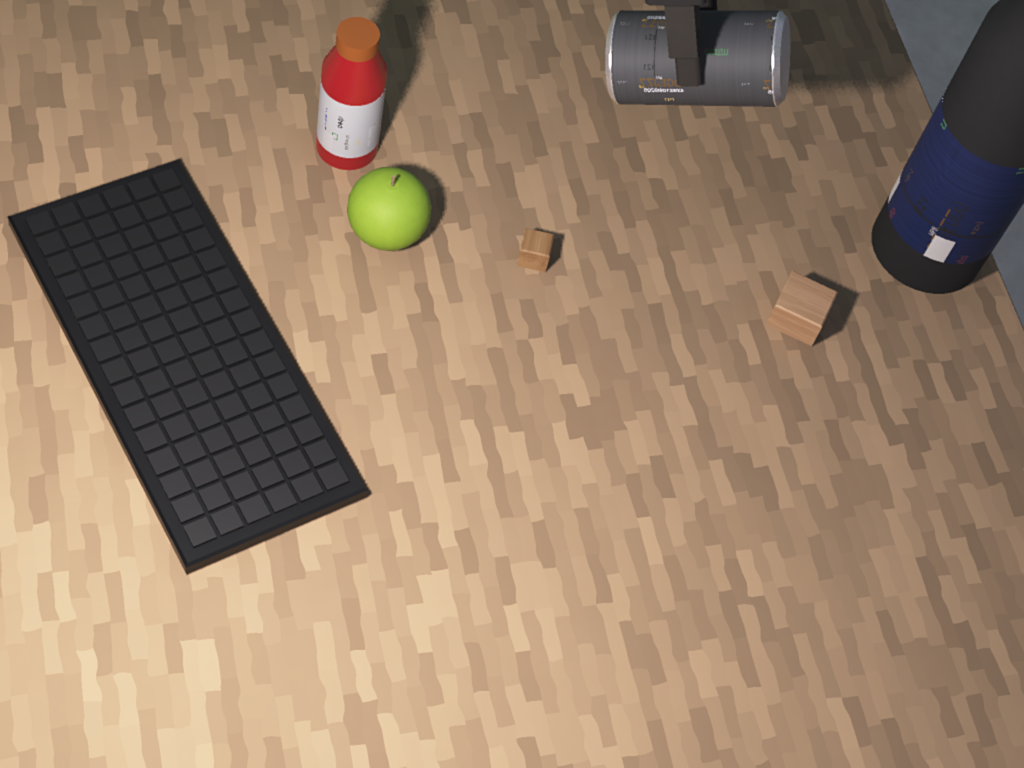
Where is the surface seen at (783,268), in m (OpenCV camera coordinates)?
(0.205, -0.087, 1.323)

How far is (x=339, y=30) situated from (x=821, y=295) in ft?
1.297

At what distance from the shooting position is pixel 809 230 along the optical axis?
1.346 metres

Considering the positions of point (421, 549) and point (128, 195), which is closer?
point (421, 549)

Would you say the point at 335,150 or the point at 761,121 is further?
the point at 761,121

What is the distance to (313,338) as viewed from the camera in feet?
4.040

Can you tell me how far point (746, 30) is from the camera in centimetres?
120.1

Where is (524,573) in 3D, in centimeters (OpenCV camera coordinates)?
(0.8, 12.5, 116.1)

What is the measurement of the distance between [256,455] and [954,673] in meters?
0.486

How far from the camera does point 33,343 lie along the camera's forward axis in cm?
119.7

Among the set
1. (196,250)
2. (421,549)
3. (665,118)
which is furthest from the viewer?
(665,118)

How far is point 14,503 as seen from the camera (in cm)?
113.4

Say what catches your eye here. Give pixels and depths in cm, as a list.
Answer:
- block [535, 250]: 127.2 cm
- can [726, 53]: 120.1 cm

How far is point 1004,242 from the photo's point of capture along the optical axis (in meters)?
2.517

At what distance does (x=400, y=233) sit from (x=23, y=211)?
10.45 inches

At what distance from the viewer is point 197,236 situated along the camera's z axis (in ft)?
4.072

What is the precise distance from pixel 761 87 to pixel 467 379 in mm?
286

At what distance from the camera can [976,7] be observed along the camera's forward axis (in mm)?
2757
